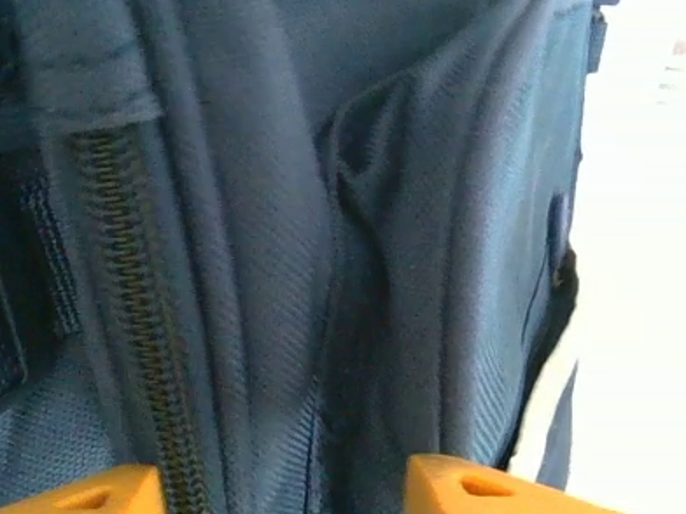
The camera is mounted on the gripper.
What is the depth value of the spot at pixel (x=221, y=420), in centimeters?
9.7 cm from the camera.
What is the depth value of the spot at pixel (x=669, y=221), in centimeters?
80.2 cm from the camera.
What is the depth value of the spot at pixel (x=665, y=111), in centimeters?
83.3 cm from the camera.
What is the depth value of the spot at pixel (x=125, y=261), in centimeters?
8.5 cm from the camera.
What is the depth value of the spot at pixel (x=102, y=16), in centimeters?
7.4 cm from the camera.
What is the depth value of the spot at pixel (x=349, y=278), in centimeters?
11.9 cm from the camera.
